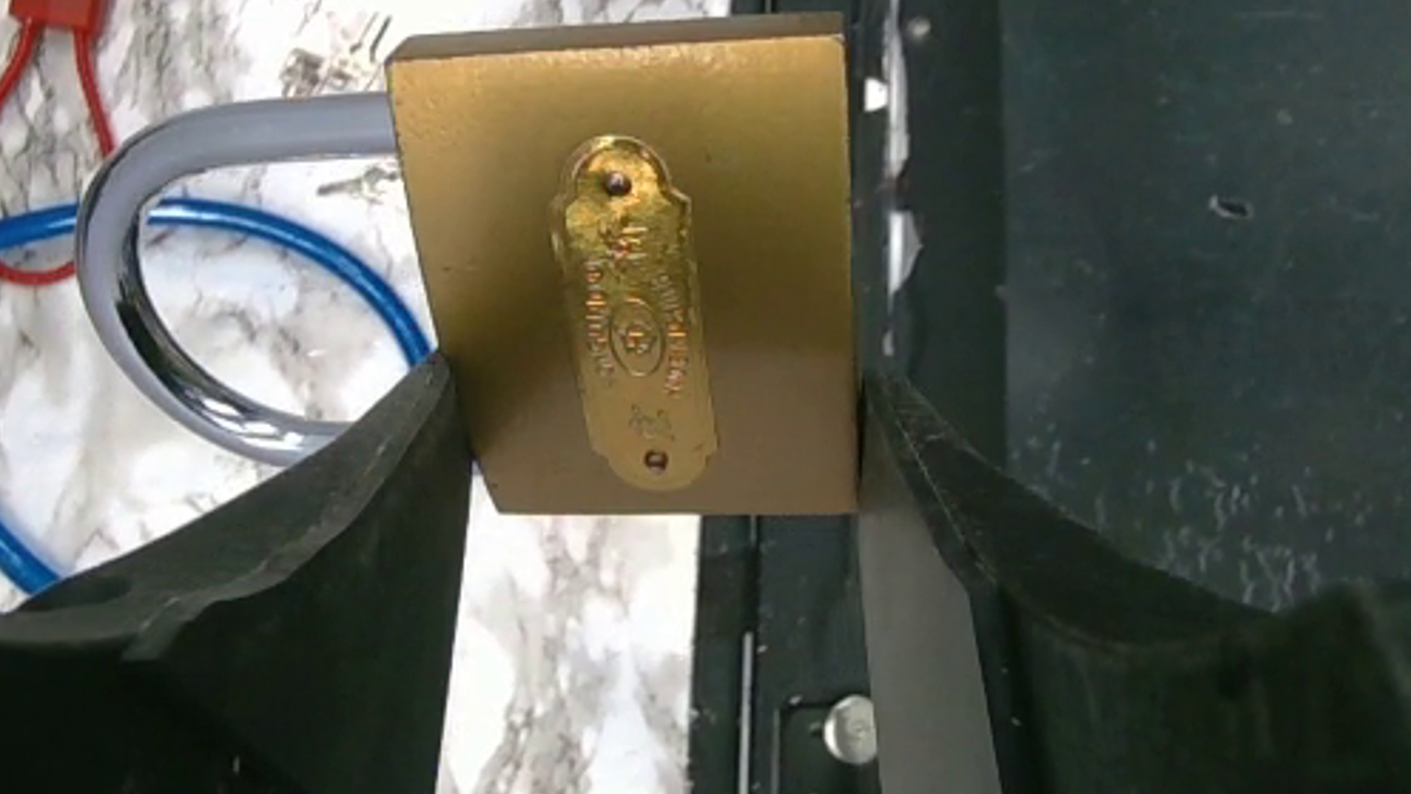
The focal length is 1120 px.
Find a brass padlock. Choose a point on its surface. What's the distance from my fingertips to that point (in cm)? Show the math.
Where the fingertips would meet: pixel (674, 393), depth ≈ 14.9 cm
Brass padlock: pixel (630, 189), depth ≈ 12.2 cm
Ahead = object depth - fingertip depth = 12.2 - 14.9 = -2.7 cm
Right of the fingertips ≈ -0.4 cm
Down from the fingertips ≈ -2.6 cm
Distance = √(ahead² + right² + down²) = √((-2.7)² + (-0.4)² + (-2.6)²) = 3.8 cm
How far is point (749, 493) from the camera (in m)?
0.14
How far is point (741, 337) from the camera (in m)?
0.13
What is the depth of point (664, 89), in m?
0.12
